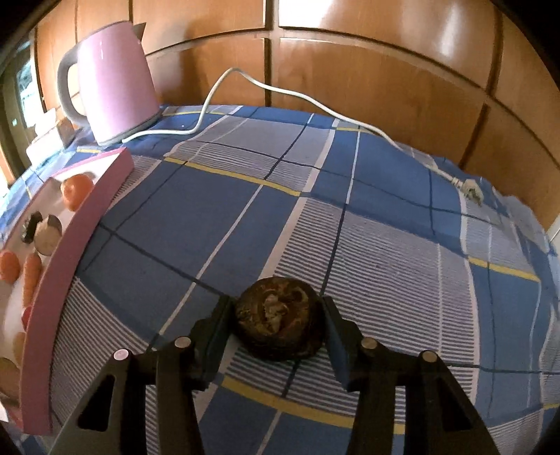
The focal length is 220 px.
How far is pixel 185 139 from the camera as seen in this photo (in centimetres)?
25.1

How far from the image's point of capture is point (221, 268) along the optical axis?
0.138 meters

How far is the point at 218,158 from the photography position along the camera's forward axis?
0.718ft

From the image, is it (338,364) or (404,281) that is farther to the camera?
(404,281)

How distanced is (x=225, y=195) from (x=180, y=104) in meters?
0.396

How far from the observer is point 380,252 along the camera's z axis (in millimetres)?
151

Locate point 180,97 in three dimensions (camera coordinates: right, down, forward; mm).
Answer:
(-218, -339, 378)

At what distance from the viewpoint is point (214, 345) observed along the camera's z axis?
0.077 m

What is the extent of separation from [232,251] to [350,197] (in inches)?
4.64

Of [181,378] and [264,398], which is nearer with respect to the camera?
[181,378]

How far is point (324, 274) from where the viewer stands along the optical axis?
139 mm

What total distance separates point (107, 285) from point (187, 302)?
2.73 inches

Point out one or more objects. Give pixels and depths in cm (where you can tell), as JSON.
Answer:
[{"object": "kettle", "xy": [112, 73]}, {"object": "cloth", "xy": [385, 217], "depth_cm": 17.4}, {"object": "plug", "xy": [470, 190]}, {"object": "tray", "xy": [70, 245]}, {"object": "cord", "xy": [315, 101]}]

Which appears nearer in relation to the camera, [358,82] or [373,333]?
[373,333]

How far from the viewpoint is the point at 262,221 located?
166 millimetres

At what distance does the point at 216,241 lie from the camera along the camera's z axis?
15.3 cm

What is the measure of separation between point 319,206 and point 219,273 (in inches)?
3.89

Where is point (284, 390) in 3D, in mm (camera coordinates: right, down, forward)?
(5, 76, 93)
